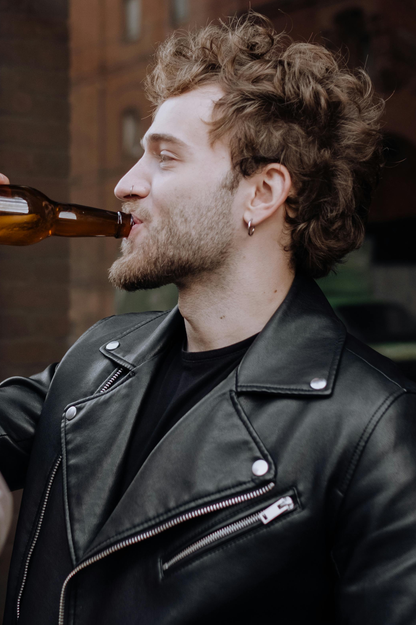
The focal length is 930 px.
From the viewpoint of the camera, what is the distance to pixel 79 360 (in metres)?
1.80

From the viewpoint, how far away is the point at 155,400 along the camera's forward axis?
167 cm

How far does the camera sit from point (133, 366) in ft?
5.52

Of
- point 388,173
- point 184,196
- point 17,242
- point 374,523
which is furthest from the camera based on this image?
point 388,173

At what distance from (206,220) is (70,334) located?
5.98ft

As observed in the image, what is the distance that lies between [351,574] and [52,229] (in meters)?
0.99

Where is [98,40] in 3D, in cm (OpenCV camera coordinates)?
(-46, -114, 380)

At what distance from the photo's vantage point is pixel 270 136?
1.69 meters

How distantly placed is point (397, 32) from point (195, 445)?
1561cm

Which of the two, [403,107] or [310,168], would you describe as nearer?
[310,168]

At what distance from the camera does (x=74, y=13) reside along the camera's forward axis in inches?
131

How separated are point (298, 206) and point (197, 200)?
0.68 ft

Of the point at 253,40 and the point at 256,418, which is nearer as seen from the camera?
the point at 256,418

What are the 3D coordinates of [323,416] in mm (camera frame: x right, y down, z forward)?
(171, 151, 1405)

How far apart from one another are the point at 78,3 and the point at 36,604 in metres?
2.40

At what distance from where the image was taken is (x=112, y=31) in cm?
507

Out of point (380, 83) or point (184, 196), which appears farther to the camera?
point (380, 83)

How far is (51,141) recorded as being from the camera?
125 inches

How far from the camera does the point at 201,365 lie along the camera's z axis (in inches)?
64.9

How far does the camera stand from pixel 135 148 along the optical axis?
5.23 meters

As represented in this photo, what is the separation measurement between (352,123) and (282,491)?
30.8 inches

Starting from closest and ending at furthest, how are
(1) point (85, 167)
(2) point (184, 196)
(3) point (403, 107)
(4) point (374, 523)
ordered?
(4) point (374, 523), (2) point (184, 196), (1) point (85, 167), (3) point (403, 107)

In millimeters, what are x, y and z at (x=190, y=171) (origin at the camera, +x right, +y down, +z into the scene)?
(-33, -258, 1675)
